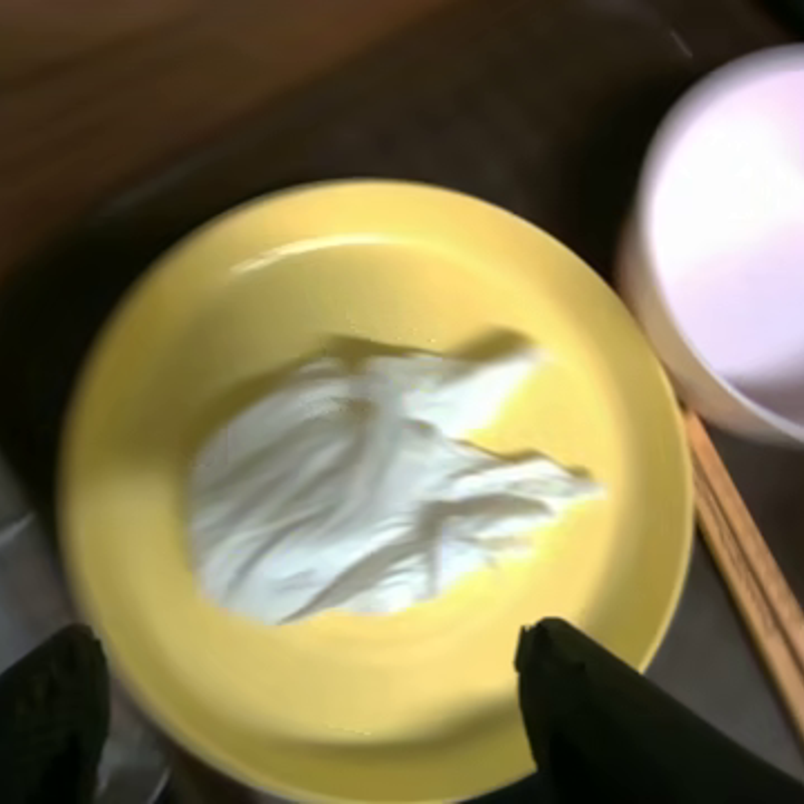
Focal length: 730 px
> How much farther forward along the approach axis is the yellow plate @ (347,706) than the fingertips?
3.3 inches
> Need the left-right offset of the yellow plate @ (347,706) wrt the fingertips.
0.5 inches to the right
